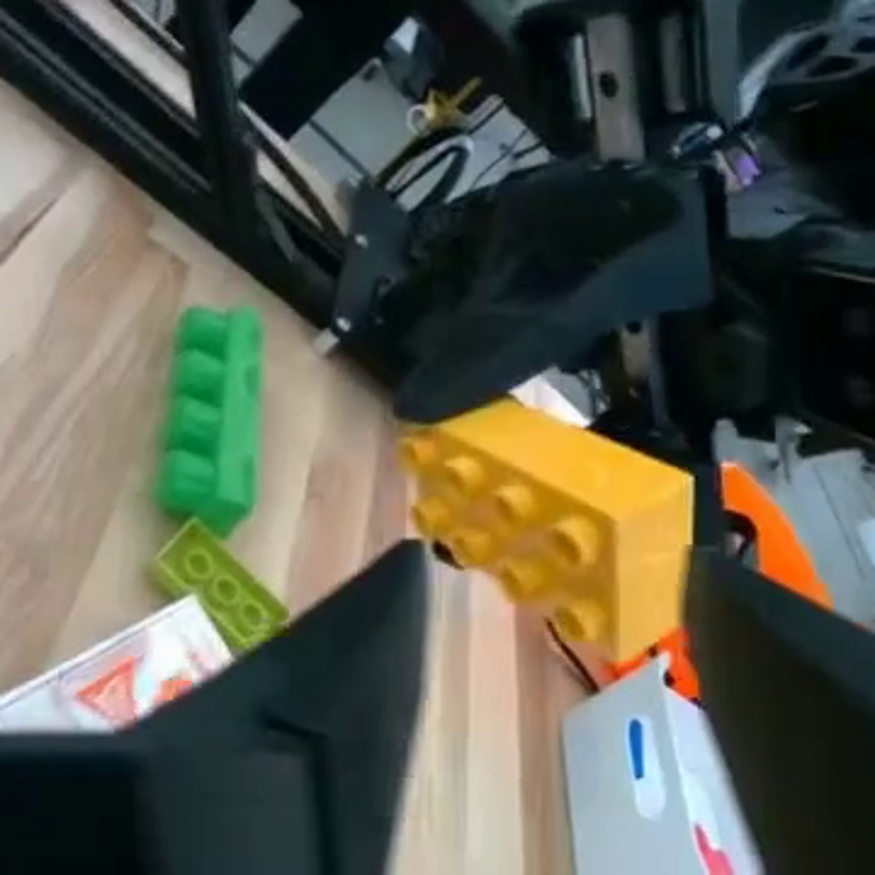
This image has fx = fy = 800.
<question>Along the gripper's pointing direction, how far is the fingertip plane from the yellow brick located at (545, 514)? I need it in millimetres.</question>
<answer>33 millimetres forward.</answer>
